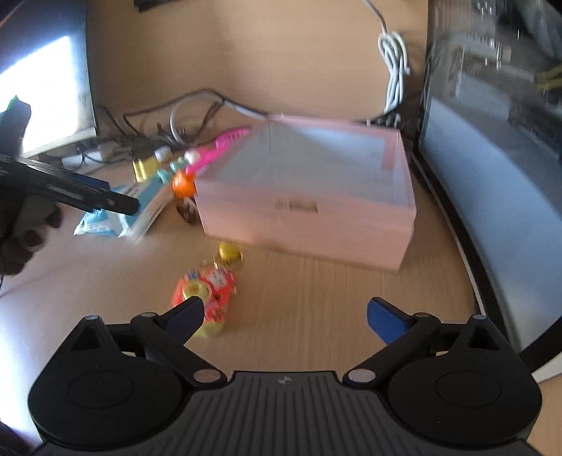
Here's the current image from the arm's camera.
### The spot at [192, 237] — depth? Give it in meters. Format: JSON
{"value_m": 0.268}

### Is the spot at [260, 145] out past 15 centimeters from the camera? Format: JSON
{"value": true}

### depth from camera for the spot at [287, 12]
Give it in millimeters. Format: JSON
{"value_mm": 300}

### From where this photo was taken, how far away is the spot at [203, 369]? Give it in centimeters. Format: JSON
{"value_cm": 5.8}

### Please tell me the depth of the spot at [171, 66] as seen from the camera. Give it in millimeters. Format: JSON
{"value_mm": 380}

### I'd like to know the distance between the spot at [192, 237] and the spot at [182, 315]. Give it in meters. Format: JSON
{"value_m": 0.182}

